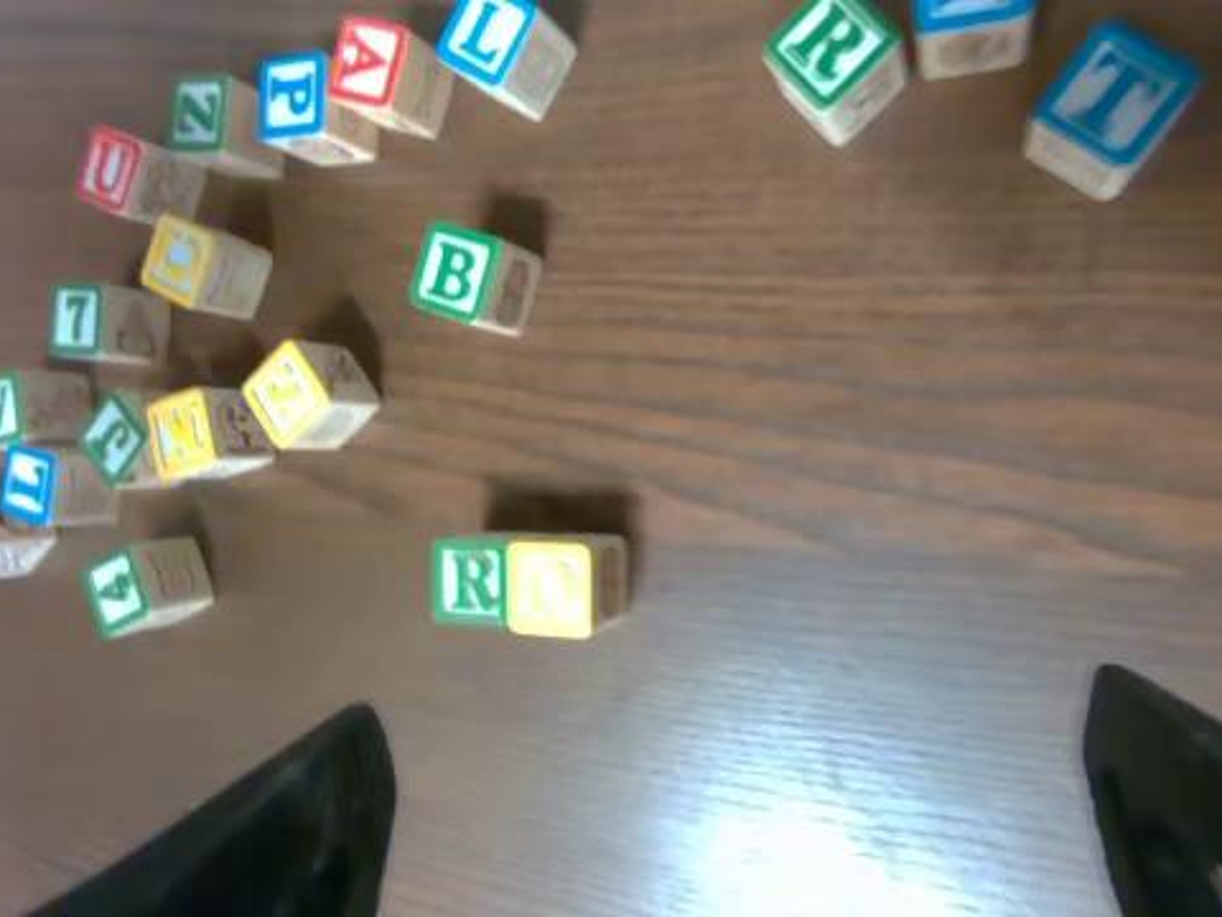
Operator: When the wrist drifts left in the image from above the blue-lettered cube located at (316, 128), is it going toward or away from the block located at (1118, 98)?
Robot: Away from
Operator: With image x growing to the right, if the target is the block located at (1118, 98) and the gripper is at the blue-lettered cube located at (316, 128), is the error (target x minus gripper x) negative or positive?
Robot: Positive
